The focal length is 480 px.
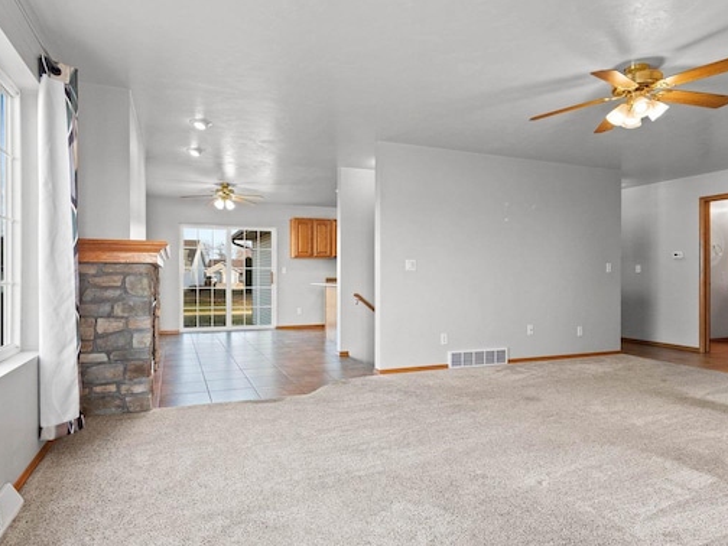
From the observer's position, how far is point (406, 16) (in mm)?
2666

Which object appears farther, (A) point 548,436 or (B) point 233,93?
(B) point 233,93

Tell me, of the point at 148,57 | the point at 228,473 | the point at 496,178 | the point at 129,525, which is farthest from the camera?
the point at 496,178

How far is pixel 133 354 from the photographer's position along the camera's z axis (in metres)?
3.41

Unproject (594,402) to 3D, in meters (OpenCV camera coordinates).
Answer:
(1.84, 1.04, 3.97)

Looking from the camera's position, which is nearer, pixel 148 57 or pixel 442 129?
pixel 148 57

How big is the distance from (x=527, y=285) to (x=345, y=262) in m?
2.23

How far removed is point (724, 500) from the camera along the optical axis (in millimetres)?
2292

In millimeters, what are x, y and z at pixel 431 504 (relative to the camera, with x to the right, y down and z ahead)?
(296, 1036, 2167)

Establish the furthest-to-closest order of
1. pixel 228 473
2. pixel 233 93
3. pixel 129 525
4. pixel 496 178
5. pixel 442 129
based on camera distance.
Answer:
pixel 496 178 > pixel 442 129 > pixel 233 93 > pixel 228 473 > pixel 129 525

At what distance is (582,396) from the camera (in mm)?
4154

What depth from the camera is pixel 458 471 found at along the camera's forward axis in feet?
8.36

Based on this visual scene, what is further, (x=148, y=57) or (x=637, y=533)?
(x=148, y=57)

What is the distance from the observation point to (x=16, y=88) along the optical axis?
8.52ft

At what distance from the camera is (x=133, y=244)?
10.8 feet

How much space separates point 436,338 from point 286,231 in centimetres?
485

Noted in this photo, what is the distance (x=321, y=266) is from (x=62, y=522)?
25.7 ft

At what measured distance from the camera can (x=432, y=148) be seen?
5323mm

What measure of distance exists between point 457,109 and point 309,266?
19.2 ft

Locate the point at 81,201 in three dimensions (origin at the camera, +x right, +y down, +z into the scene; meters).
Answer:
(-2.02, -0.51, 3.36)

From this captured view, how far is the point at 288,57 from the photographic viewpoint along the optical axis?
3107mm

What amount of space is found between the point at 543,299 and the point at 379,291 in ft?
7.26

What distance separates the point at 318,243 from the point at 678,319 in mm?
5918
